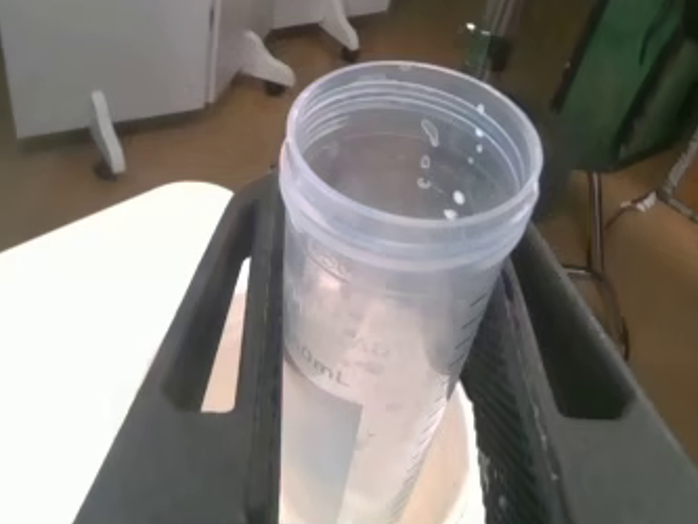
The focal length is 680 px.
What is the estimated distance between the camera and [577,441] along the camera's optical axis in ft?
0.258

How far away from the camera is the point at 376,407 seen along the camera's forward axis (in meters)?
0.115

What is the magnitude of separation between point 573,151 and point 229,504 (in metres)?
1.382

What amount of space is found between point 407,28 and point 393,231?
2005 mm

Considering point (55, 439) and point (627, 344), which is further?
point (627, 344)

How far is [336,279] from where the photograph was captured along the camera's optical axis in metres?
0.098

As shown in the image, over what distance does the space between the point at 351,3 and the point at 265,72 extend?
1.411ft

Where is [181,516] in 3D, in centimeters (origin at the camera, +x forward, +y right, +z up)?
(6.9, -1.7, -2.6)

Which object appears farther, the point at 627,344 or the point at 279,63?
the point at 279,63

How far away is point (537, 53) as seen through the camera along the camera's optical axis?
205.6 cm

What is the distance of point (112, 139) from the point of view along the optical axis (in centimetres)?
128.6

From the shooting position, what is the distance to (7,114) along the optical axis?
140.8cm

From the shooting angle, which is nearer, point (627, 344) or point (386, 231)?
point (386, 231)

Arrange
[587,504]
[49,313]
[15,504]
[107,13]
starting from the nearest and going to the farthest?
[587,504]
[15,504]
[49,313]
[107,13]

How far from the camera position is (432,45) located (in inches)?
76.06

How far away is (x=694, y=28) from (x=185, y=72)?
98.3 centimetres

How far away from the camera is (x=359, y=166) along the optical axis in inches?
4.54

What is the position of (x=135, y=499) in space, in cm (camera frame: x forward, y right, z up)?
(7.0, -2.2, -2.4)

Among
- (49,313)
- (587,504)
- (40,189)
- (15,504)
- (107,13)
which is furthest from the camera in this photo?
(40,189)

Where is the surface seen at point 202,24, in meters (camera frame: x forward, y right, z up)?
(1.304, -0.288, 0.468)

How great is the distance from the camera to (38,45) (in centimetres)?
116.5

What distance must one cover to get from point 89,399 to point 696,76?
1632 mm

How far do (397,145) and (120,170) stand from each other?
1286mm
